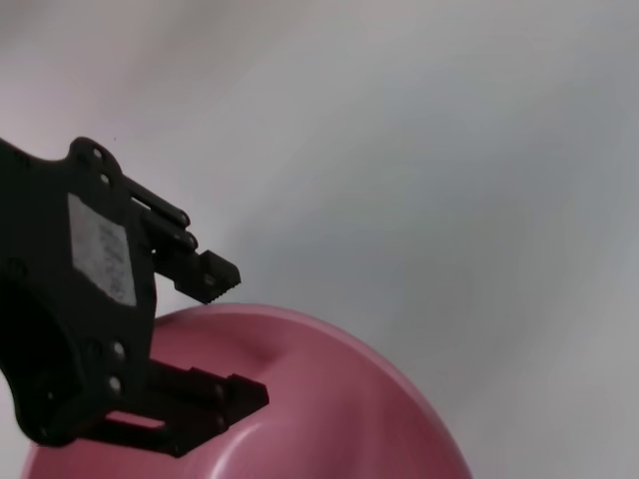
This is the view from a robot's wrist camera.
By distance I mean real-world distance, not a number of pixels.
Point (173,28) is how far from point (271,71)?
approx. 3.3 centimetres
Camera distance of point (271,71)?
approx. 17.2 centimetres
How far would I have to move to get from point (116,48) to point (234,225) in a straight line?
approx. 6.6 centimetres
Are the camera and point (173,28) separated by more than 10 centimetres?
yes
